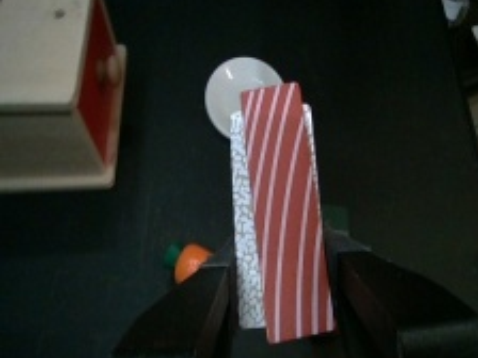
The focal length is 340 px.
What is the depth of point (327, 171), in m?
0.403
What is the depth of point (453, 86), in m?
0.480
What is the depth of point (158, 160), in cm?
38.1
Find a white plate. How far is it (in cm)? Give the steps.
Position in the image: (225, 86)
Edge pixels: (210, 114), (261, 62)
Apparent size = √((261 − 210)² + (114 − 62)²) = 73 px
Actual size ≈ 9.1 cm
Depth = focal length × actual size ÷ apparent size = 340 × 9.1 ÷ 73 = 42.4 cm
